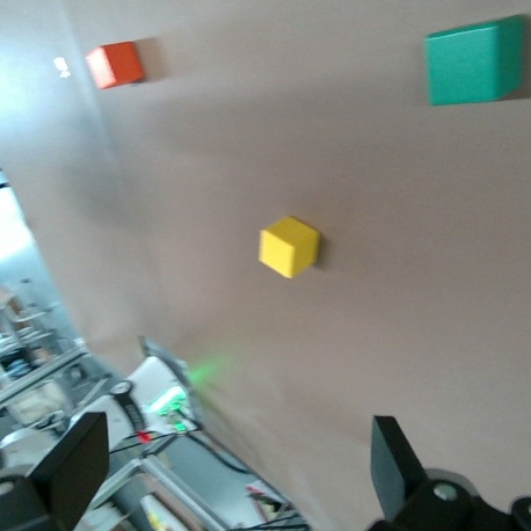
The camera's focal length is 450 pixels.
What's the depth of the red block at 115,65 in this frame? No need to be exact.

It's roughly 24 inches from the lens.

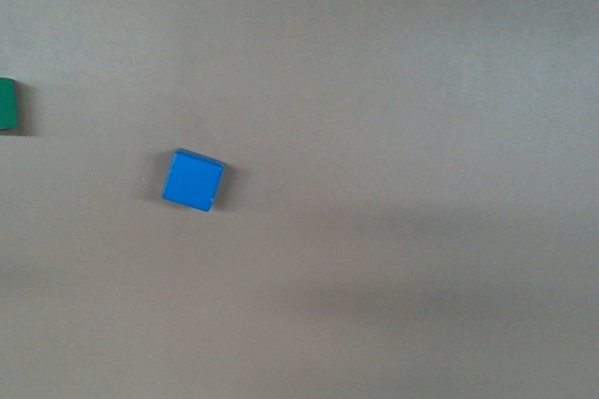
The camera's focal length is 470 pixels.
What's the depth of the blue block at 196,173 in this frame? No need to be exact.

It's roughly 19 inches from the lens.

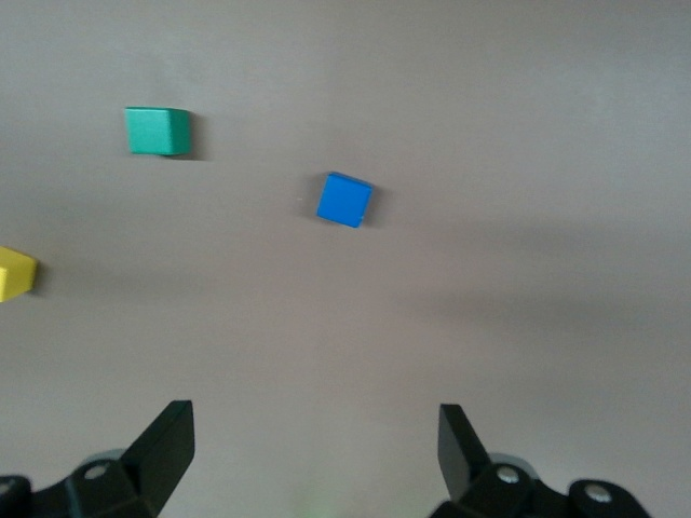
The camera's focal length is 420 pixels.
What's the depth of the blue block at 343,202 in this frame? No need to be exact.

It's roughly 18 inches from the lens.

